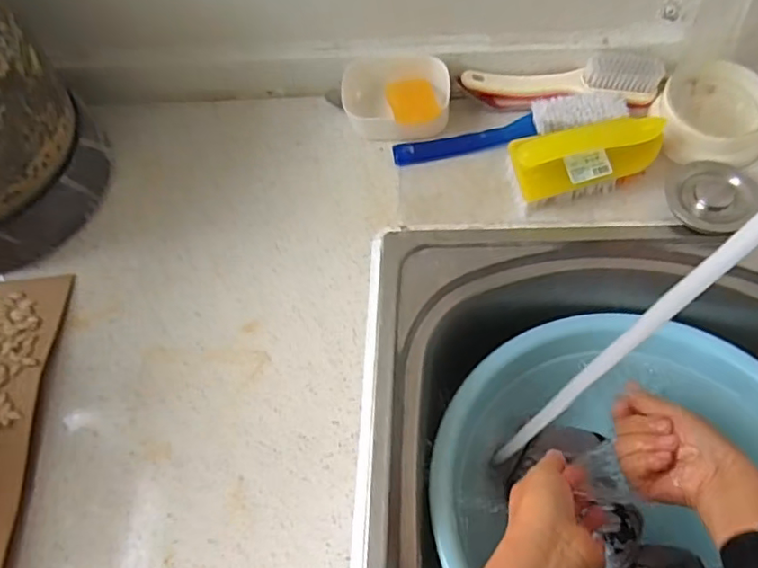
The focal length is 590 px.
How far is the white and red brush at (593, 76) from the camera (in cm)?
59.9
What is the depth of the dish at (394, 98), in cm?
59.4
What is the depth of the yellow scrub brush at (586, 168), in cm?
54.0
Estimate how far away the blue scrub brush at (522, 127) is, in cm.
58.4
